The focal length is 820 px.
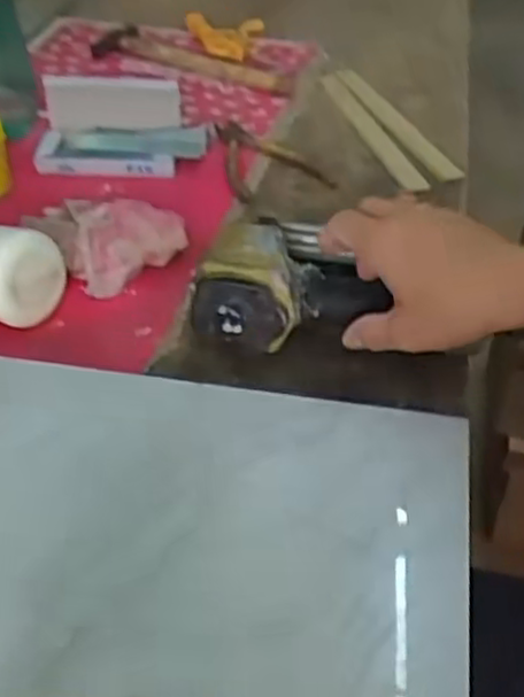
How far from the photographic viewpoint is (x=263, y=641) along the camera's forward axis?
0.380 meters

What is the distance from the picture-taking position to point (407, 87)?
964 mm

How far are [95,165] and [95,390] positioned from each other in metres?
0.327

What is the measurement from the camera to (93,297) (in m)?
0.622

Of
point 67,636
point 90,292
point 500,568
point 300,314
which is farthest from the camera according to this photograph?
point 500,568

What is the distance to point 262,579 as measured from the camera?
411mm

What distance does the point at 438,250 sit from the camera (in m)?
0.427

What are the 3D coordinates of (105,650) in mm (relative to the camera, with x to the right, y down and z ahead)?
(-72, 139, 372)

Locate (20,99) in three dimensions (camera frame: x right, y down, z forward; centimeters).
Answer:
(-24.5, -25.1, 88.8)

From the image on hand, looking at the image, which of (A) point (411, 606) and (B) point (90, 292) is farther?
(B) point (90, 292)

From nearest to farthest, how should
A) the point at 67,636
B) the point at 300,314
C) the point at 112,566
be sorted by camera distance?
the point at 67,636
the point at 112,566
the point at 300,314

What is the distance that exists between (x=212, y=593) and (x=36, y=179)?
1.583 ft

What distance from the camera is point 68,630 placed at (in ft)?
1.240

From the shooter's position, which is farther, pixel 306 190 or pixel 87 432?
pixel 306 190

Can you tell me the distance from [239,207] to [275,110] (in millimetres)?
220

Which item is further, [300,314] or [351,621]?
[300,314]

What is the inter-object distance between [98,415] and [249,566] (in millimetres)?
144

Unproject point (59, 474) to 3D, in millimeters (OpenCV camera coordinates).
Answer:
(-113, 71, 463)

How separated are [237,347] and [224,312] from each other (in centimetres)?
2.6

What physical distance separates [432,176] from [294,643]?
20.01 inches

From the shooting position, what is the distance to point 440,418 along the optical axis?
494mm

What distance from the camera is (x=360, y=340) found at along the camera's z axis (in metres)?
0.519

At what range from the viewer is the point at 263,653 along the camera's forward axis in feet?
1.232
